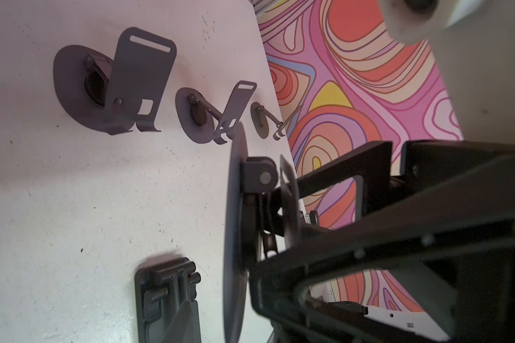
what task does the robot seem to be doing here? handling or sorting small device stands
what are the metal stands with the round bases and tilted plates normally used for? probably propping up a phone or tablet
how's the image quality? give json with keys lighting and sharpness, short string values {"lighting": "dim on the table, brighter at the top", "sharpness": "a bit soft"}
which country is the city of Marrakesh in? Morocco
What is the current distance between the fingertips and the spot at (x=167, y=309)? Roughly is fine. 17 cm.
